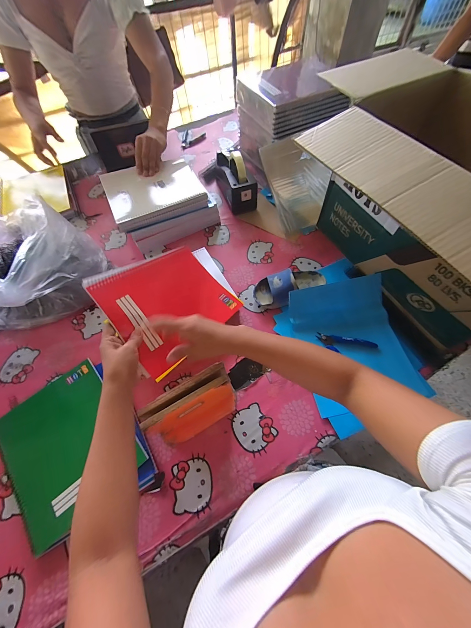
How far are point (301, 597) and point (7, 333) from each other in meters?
0.738

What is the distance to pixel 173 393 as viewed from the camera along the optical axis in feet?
1.323

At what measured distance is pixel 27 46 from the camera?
77.3 centimetres

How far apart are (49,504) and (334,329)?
61.5 centimetres

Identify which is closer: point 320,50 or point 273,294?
point 273,294

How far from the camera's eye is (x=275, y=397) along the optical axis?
0.497 meters

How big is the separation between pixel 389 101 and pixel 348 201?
0.934 feet

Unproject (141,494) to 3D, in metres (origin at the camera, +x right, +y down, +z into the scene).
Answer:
(-0.164, 0.315, 0.430)

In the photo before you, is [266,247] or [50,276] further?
[266,247]

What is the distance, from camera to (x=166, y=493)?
428 mm

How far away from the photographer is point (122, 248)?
71.4cm

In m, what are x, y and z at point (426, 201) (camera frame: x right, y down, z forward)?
(0.265, -0.156, 0.341)

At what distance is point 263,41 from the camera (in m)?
1.442

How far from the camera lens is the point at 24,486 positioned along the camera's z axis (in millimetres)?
423

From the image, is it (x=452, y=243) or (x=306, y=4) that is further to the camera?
(x=306, y=4)

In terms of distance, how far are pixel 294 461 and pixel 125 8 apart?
50.44 inches

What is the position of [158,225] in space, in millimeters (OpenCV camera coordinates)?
(-214, -244, 681)

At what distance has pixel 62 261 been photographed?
21.72 inches

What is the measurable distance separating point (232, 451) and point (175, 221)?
58.9 centimetres

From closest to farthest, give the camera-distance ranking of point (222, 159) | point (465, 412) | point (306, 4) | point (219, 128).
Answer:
point (222, 159)
point (219, 128)
point (465, 412)
point (306, 4)

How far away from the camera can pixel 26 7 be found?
696mm

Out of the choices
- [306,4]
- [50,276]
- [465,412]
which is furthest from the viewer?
[306,4]

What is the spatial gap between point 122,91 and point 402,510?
4.376 feet
